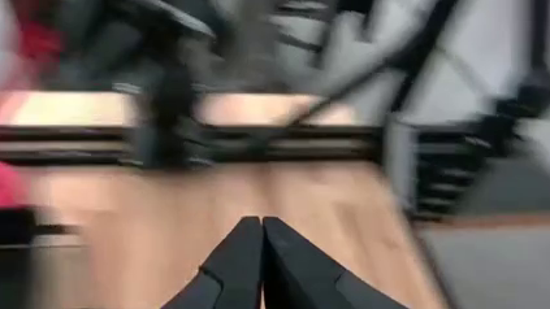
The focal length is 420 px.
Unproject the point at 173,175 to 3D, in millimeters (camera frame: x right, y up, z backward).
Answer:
(-166, -35, -671)

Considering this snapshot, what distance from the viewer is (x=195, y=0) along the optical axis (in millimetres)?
388

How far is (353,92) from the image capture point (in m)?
0.67

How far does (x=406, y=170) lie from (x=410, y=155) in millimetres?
33

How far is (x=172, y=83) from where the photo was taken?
567 millimetres

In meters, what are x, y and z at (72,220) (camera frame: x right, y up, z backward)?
(-0.294, -0.095, -0.578)

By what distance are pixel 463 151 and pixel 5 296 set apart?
762 millimetres

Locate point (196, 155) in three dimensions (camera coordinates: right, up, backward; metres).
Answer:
(-0.129, -0.001, -0.679)

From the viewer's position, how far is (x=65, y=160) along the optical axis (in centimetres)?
64.7

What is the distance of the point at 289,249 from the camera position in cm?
8.5

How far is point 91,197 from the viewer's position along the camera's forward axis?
610 millimetres

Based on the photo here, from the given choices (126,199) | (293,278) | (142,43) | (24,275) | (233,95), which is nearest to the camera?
(293,278)

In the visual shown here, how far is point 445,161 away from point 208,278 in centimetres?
81.0

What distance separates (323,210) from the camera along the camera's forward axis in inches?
26.62

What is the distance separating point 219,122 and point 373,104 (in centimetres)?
26.5

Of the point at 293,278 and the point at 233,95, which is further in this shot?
the point at 233,95

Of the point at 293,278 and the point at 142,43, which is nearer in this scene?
the point at 293,278

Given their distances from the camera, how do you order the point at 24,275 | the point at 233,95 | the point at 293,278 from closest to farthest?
the point at 293,278 < the point at 24,275 < the point at 233,95

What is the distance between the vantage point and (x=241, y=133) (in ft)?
2.39

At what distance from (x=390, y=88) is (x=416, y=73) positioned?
4.7 centimetres

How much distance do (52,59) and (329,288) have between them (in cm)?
49.3

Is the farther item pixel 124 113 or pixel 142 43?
pixel 124 113

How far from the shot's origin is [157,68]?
545mm
